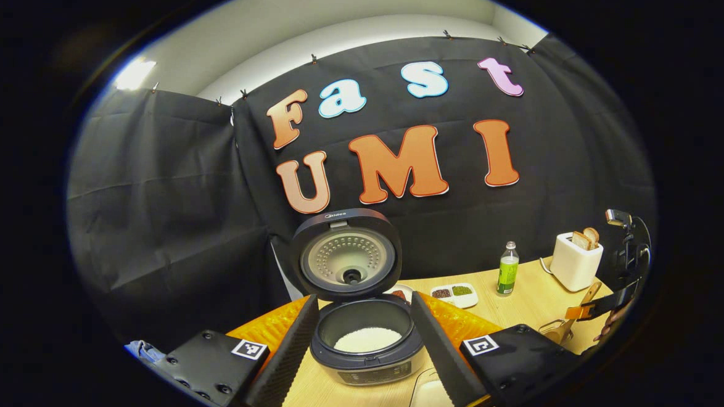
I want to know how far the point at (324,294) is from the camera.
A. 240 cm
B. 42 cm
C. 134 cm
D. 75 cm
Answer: B
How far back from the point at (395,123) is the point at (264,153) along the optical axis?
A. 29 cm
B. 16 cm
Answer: A
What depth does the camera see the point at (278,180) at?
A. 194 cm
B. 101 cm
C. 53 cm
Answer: B
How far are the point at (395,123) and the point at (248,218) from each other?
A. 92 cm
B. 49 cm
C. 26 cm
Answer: A
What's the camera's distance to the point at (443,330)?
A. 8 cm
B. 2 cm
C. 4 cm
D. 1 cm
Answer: A
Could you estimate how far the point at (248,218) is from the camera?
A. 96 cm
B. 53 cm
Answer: A
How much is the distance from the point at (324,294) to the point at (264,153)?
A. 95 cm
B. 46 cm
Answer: A
